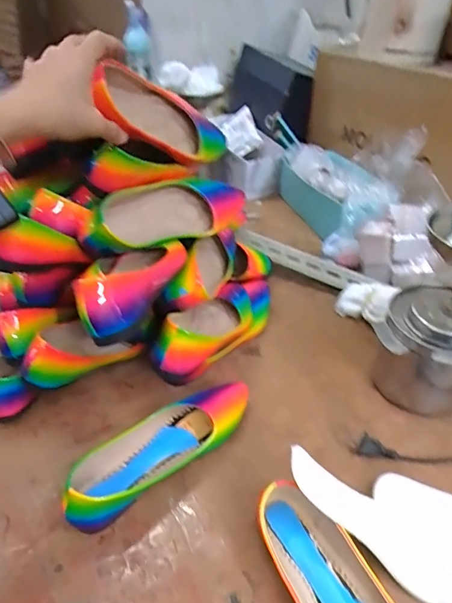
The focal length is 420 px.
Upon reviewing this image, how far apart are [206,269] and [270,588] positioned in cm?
43.4

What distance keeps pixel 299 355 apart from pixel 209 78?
63.9 centimetres

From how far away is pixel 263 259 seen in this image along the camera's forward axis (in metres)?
0.73

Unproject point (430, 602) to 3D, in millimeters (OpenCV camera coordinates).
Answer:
(183, 269, 334)

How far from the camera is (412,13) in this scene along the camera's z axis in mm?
817

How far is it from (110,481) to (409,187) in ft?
2.15

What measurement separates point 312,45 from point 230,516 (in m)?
1.21

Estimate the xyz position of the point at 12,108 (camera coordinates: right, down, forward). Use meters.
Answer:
(-0.177, -0.154, 0.373)

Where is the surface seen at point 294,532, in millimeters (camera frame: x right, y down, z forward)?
(68, 229, 380)

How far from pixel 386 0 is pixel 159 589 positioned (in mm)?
981

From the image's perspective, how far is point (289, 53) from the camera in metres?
1.23

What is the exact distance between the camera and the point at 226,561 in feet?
1.22

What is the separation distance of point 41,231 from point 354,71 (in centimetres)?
77.7

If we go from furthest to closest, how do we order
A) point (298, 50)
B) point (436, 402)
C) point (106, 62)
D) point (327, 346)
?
point (298, 50) → point (327, 346) → point (436, 402) → point (106, 62)

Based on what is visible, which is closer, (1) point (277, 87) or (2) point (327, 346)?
(2) point (327, 346)

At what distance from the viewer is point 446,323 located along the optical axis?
1.603 ft

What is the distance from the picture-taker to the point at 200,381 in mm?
570

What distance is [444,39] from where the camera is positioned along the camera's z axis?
2.934 ft

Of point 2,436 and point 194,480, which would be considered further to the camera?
point 2,436

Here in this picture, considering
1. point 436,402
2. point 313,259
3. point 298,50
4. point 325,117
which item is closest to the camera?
point 436,402

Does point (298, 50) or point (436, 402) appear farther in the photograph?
point (298, 50)

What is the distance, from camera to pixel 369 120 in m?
1.02

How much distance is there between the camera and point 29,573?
0.36m
